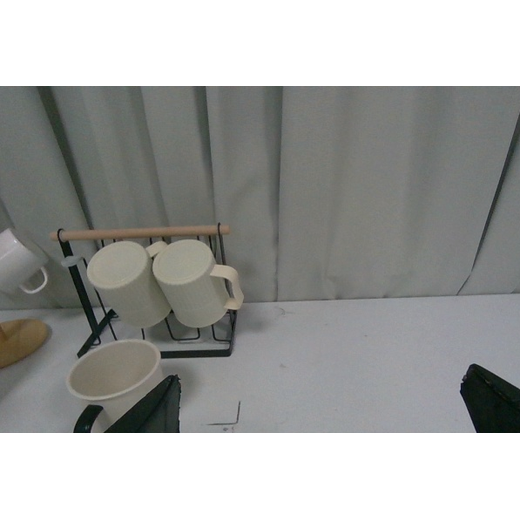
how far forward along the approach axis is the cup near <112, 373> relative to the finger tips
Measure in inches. 9 in
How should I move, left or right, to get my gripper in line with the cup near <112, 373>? left
